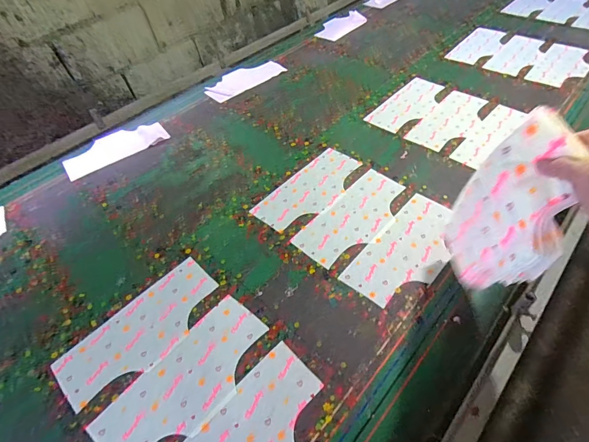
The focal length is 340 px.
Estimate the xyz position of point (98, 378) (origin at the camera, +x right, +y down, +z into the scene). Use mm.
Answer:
(-345, 280, 631)

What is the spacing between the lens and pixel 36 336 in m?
0.704

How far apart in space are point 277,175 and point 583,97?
965 mm

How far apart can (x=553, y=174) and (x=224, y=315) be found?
0.590 m

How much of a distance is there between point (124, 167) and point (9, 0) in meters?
0.748

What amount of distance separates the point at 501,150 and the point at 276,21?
6.097ft

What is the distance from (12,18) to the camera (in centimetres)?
122.3

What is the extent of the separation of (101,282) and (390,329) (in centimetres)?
60.3

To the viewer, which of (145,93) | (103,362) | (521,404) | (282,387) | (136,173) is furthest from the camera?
(145,93)

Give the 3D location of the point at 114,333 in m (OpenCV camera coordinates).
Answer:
(-0.345, 0.217, 0.684)

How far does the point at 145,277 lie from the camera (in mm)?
762

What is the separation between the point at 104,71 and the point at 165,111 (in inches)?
13.23

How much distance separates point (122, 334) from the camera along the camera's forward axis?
0.681 m

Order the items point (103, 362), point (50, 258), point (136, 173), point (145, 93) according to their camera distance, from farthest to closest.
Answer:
point (145, 93) > point (136, 173) > point (50, 258) > point (103, 362)

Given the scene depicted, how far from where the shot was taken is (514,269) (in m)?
0.458

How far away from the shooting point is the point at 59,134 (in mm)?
1474

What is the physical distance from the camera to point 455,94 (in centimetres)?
106.7

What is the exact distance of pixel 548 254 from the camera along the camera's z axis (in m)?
0.426

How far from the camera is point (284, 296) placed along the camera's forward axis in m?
0.693

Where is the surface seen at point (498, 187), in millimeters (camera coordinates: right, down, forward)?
(289, -47, 463)

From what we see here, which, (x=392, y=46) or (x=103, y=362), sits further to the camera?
(x=392, y=46)

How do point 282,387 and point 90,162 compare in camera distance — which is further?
point 90,162

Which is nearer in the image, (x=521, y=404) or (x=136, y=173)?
(x=136, y=173)
